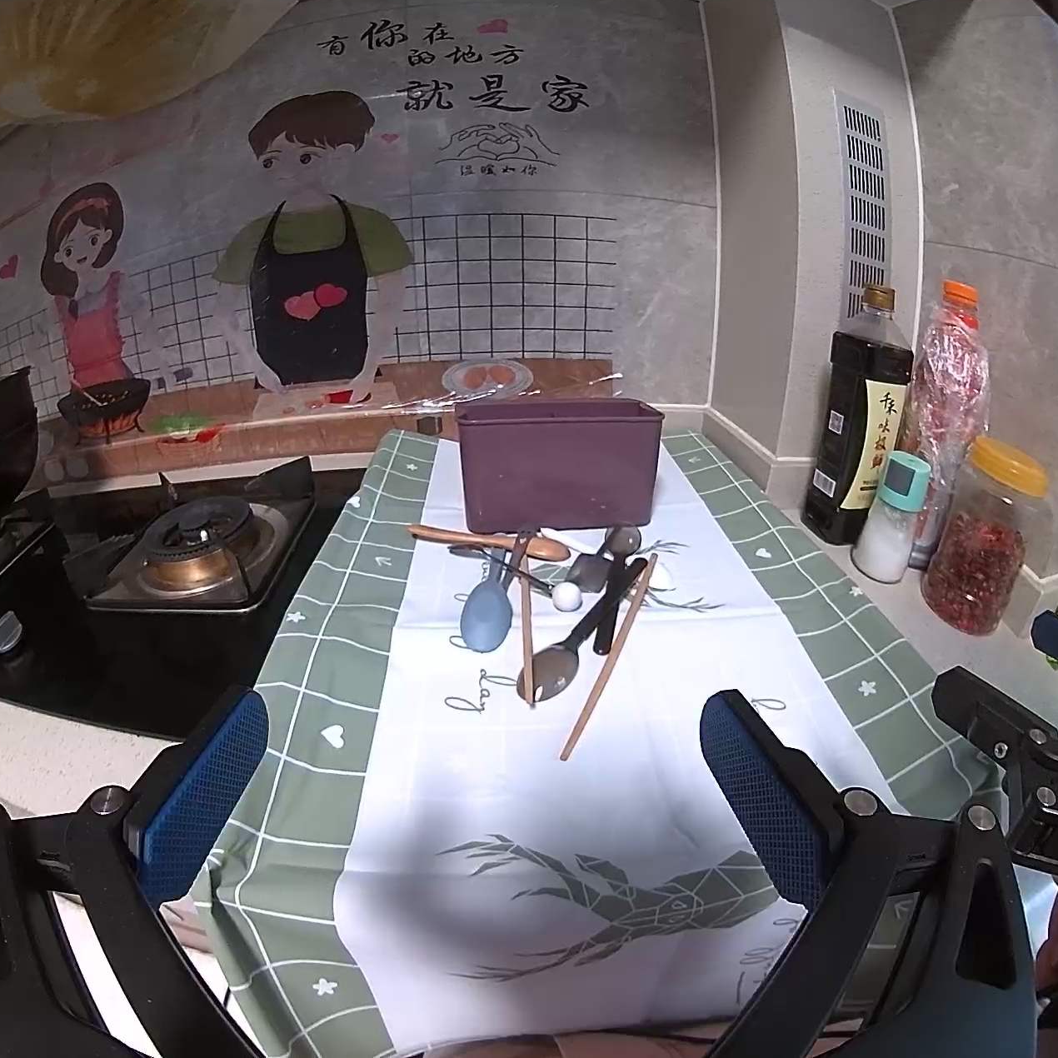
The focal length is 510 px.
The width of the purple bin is 18 centimetres.
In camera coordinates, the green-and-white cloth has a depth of 20 centimetres.
